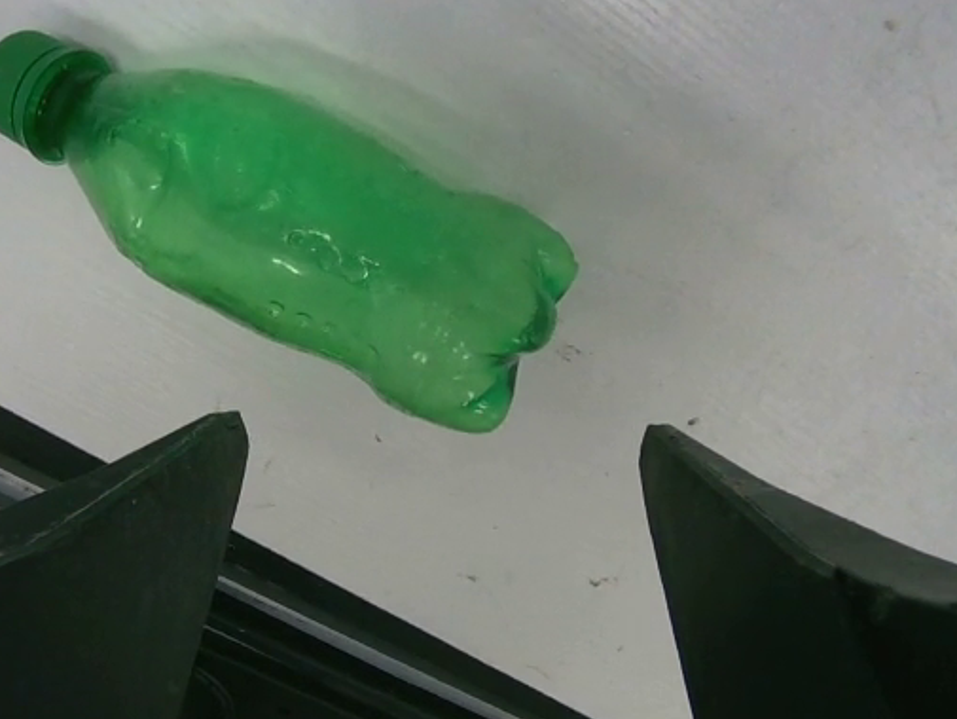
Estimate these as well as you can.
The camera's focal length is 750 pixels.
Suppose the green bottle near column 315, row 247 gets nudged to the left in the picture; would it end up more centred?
no
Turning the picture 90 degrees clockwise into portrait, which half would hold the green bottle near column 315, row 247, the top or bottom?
top
